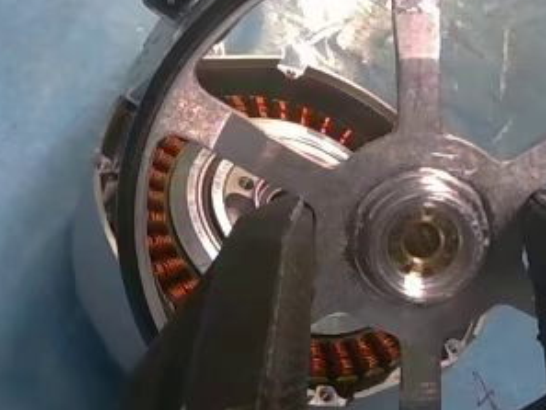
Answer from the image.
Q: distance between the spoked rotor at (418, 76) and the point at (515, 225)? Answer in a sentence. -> Measured in 3D, the distance from the spoked rotor at (418, 76) to the point at (515, 225) is 24 mm.
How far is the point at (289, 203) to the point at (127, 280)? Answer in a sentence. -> The straight-line distance between the point at (289, 203) and the point at (127, 280) is 52 mm.
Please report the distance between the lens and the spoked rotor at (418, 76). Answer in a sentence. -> The camera is separated from the spoked rotor at (418, 76) by 92 mm.
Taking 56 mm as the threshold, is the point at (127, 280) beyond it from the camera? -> Yep
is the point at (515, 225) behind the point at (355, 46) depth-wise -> Nope
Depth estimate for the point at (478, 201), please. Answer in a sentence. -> The z-distance from the camera to the point at (478, 201) is 93 mm.
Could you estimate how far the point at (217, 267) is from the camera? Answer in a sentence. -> The point at (217, 267) appears at a camera distance of 77 mm.
